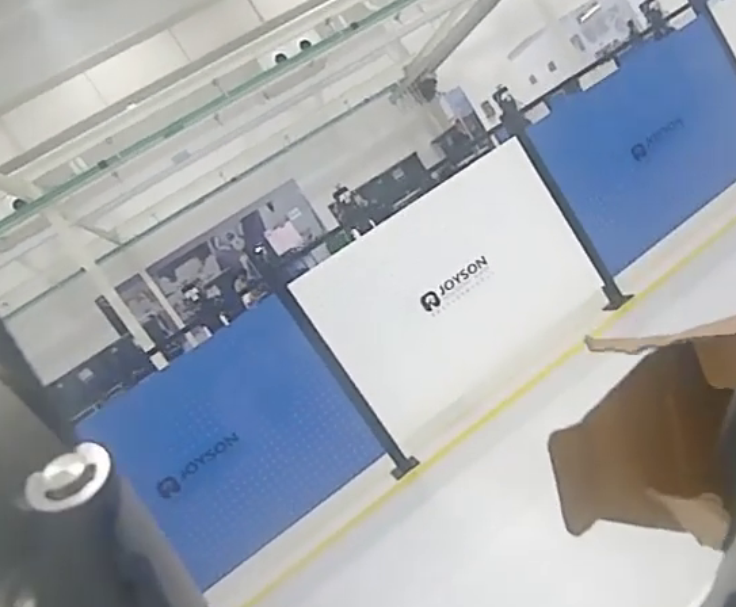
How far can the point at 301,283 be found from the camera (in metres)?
3.184

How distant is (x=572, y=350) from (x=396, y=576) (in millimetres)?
1484

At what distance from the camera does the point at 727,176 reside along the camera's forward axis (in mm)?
3468

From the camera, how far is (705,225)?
352.0 centimetres

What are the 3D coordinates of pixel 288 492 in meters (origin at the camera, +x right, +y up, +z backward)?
(-0.385, -0.918, -3.214)

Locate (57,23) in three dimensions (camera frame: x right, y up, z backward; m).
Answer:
(-2.245, 2.026, -4.862)

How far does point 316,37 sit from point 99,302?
9.634ft

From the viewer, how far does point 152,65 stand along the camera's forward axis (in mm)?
5553

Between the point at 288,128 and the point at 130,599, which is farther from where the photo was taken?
the point at 288,128

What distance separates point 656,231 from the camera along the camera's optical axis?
3444 millimetres

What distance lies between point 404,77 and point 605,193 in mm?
2958

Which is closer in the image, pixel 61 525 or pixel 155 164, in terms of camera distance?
pixel 61 525

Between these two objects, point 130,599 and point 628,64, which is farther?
point 628,64

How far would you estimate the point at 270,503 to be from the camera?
3.201 metres

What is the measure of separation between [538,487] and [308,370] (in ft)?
4.268

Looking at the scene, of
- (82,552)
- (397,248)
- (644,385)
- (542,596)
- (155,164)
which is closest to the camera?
(82,552)

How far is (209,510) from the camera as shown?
3.141 m

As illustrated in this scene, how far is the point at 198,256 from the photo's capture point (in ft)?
18.438

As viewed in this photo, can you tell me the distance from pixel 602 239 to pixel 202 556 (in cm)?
257.3

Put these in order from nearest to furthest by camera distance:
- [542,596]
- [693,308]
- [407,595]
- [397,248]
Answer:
1. [542,596]
2. [407,595]
3. [693,308]
4. [397,248]

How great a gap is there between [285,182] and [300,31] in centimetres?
135.8

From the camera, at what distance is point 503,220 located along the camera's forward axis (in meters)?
3.331

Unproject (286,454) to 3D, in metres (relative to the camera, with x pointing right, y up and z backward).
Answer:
(-0.390, -0.731, -3.208)
